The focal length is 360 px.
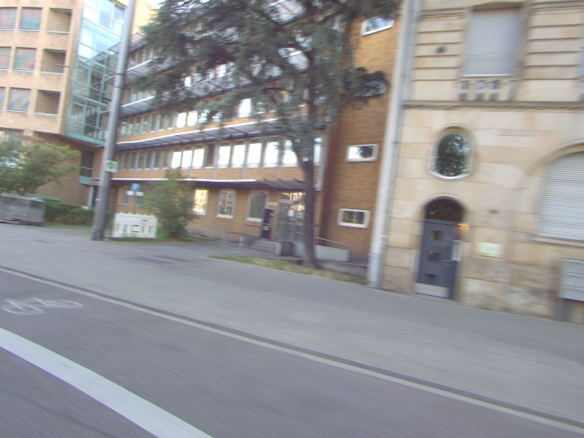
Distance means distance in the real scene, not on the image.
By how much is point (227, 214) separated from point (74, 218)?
28.4ft

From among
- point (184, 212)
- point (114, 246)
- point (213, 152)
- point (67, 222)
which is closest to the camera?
point (114, 246)

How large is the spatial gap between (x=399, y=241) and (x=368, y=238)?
6.17m

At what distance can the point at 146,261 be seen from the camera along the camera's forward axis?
10.1 m

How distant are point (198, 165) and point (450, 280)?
67.6 feet

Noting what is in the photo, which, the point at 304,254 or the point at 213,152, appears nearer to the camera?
the point at 304,254

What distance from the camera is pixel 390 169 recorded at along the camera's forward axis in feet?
36.1

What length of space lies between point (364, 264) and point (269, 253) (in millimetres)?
4609

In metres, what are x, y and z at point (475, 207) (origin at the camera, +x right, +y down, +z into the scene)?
(5.12, -0.31, 9.95)

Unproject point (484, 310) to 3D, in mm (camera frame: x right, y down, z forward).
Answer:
(5087, 2330, 9333)

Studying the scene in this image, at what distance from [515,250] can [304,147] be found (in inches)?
259

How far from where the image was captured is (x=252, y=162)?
86.4ft

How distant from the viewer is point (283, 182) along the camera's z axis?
20.2 m

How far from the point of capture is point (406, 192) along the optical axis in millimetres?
10634

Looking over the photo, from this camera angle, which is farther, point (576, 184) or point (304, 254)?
point (304, 254)

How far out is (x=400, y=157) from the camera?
35.3ft

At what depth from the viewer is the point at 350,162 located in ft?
58.5

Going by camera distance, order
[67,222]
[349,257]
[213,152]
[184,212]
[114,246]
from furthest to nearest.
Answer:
[213,152], [67,222], [184,212], [349,257], [114,246]

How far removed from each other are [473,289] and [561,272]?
2147mm

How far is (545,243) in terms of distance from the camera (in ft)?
31.1

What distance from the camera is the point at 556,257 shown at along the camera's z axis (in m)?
9.39

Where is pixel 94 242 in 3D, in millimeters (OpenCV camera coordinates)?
(-7254, 821, 13399)

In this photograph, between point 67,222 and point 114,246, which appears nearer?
point 114,246
